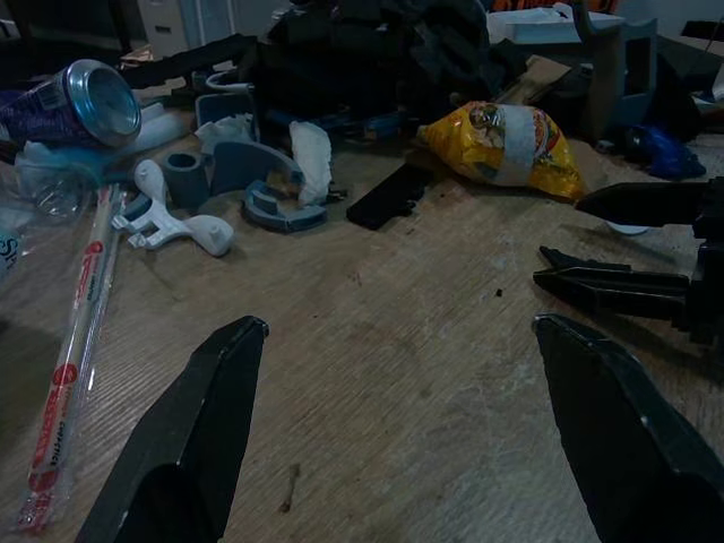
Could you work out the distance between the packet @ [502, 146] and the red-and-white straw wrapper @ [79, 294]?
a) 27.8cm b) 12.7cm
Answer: a
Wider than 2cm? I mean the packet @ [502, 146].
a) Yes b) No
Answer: a
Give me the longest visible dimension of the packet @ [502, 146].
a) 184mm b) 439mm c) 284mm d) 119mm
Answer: d
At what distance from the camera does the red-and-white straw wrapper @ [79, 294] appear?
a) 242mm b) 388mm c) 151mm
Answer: a
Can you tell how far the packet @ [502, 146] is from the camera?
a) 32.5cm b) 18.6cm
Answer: a
